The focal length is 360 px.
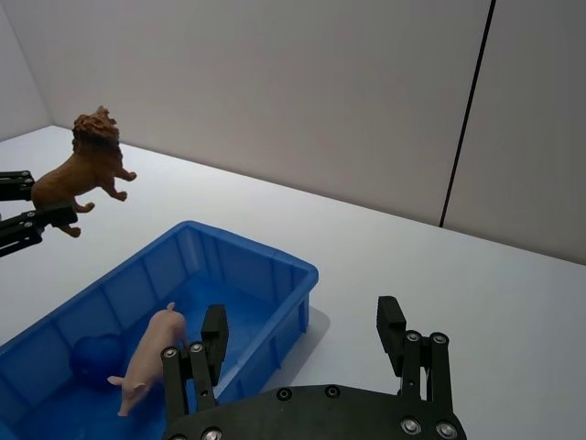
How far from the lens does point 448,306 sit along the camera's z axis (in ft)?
1.269

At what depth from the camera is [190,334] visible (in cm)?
36.8

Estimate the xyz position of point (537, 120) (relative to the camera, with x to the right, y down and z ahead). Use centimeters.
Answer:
(26.6, -10.8, 38.5)

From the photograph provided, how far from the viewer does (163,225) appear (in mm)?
541

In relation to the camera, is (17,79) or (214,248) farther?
(17,79)

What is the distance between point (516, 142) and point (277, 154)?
33.9 cm

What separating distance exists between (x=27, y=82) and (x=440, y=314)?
100.4 centimetres

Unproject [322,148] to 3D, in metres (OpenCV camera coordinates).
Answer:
(0.048, -0.109, 0.548)

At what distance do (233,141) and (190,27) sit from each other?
0.189 m

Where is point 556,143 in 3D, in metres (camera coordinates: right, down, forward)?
(0.287, -0.083, 0.386)

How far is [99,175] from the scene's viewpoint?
0.294m

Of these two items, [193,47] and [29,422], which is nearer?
[29,422]

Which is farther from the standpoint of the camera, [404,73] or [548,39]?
[404,73]

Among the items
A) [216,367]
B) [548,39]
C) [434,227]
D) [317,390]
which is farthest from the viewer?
[434,227]

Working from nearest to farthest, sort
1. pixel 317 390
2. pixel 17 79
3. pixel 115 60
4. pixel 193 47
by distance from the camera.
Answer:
pixel 317 390 < pixel 193 47 < pixel 115 60 < pixel 17 79

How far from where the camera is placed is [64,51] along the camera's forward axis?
0.754m

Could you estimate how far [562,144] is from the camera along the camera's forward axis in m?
0.384

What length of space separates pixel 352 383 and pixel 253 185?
38.2 centimetres

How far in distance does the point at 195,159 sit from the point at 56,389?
0.475 m

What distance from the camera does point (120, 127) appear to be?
31.07 inches

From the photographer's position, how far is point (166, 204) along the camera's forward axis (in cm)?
58.6

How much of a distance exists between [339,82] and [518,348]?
1.216 feet

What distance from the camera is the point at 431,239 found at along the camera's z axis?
479mm
